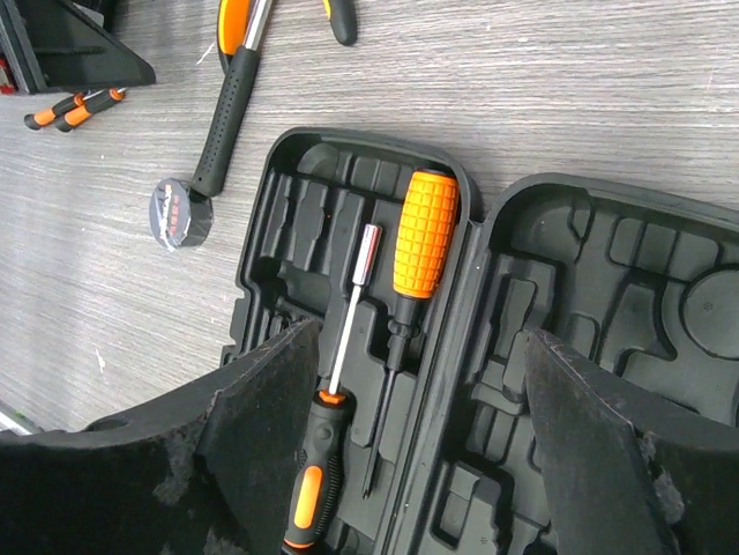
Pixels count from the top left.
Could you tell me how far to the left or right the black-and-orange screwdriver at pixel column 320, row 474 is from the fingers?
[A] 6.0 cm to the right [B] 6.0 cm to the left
B

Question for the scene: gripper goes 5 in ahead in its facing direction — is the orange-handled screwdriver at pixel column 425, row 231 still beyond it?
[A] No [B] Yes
A

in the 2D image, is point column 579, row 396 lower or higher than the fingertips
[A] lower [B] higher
A

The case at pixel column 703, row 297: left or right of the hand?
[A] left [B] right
B

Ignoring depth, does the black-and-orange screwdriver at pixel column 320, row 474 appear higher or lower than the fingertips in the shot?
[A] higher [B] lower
B

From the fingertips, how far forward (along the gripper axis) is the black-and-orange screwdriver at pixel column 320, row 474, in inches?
0.5 in

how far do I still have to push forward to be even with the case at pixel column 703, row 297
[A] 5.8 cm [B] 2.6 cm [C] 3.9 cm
C

